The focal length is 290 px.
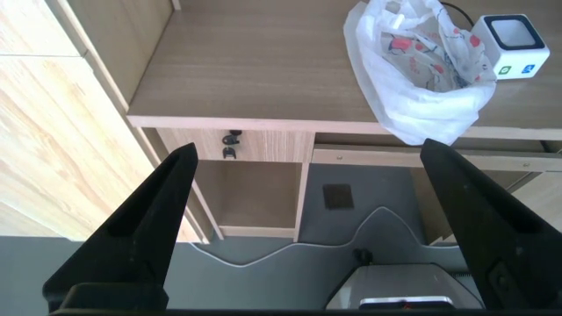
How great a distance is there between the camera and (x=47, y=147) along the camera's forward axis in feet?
1.790

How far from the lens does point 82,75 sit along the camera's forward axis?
0.406 metres

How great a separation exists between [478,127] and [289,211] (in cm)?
63.9

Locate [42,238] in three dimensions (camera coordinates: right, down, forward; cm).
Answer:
(-88.7, 27.4, 106.2)

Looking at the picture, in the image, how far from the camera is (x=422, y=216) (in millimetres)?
1103

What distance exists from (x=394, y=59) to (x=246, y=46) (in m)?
0.295

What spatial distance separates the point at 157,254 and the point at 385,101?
0.420 m

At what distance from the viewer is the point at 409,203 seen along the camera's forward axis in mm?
1151

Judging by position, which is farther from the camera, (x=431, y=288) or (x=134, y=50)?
(x=431, y=288)

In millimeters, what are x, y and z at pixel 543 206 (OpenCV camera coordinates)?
(701, 113, 773)

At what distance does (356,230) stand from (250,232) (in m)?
0.401

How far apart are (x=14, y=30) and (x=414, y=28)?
0.660 metres

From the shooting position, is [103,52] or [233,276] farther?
[233,276]

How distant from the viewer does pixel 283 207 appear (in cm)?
100.2

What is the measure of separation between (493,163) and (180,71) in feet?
2.104

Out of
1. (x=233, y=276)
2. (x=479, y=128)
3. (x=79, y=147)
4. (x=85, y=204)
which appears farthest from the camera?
(x=233, y=276)

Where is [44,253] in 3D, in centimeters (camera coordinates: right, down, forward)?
(-85.5, 32.0, 103.2)

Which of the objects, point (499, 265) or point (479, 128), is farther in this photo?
point (479, 128)

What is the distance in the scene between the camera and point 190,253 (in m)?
1.040

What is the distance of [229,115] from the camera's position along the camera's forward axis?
0.472 metres

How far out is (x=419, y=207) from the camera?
45.01 inches

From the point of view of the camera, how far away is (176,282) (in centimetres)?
98.5

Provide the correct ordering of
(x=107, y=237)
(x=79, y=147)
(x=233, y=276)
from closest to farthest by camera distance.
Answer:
(x=107, y=237) < (x=79, y=147) < (x=233, y=276)
